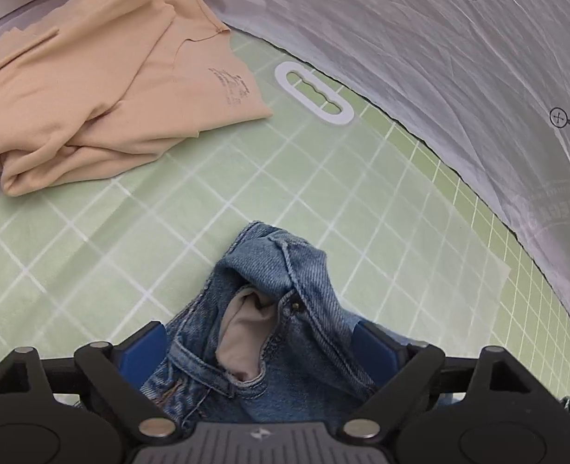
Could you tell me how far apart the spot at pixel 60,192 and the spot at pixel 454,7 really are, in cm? 41.8
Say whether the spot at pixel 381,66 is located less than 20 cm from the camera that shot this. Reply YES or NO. NO
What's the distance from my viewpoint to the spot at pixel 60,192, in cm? 20.9
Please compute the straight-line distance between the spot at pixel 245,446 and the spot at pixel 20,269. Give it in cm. 20.8
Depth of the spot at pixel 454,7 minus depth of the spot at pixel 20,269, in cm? 11.0
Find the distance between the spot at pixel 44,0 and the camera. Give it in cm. 26.8
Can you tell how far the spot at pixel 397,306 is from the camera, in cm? 28.7
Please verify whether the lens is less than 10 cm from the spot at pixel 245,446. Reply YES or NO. YES
